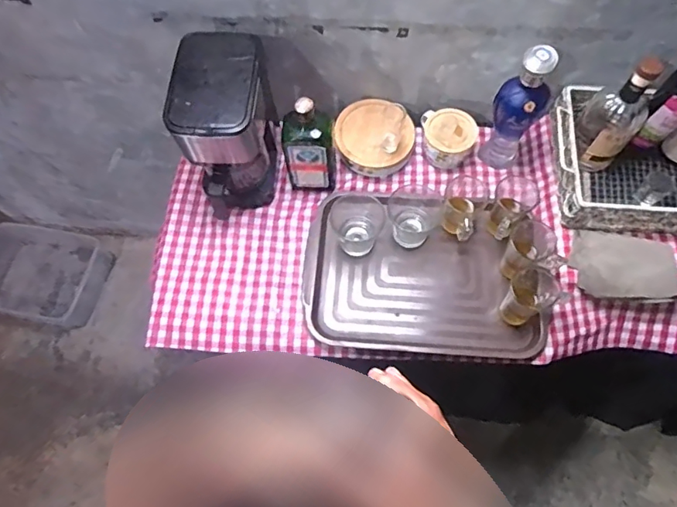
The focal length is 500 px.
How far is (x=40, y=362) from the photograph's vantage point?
1518mm

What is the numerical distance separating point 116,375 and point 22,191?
596 millimetres

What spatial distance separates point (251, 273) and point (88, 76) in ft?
1.731

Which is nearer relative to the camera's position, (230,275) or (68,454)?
(230,275)

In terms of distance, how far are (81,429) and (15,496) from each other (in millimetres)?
234

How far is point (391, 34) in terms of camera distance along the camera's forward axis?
32.85 inches

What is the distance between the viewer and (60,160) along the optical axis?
1283 mm

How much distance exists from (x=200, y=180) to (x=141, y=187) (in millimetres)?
475

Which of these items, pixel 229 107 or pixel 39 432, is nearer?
pixel 229 107

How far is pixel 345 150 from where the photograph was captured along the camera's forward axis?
93.2 centimetres

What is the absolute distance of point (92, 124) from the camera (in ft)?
3.791

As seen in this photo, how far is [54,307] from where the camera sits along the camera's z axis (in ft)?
5.312

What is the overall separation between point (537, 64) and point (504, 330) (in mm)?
437

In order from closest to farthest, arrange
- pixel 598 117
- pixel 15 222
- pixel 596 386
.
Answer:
pixel 598 117 < pixel 596 386 < pixel 15 222

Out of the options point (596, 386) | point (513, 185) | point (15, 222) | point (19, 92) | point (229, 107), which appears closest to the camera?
point (229, 107)

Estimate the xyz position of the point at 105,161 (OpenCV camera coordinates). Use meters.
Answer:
(-0.593, -0.236, 1.274)

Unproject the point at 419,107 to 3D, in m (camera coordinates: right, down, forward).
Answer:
(0.162, -0.290, 0.982)

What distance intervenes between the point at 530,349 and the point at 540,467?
0.740 metres

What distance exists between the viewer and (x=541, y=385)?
1415 mm

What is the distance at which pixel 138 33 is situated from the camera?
87.4 centimetres

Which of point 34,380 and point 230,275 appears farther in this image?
point 34,380

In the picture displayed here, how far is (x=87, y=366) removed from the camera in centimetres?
149.0

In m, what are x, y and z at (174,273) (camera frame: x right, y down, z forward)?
(-0.299, 0.037, 0.910)
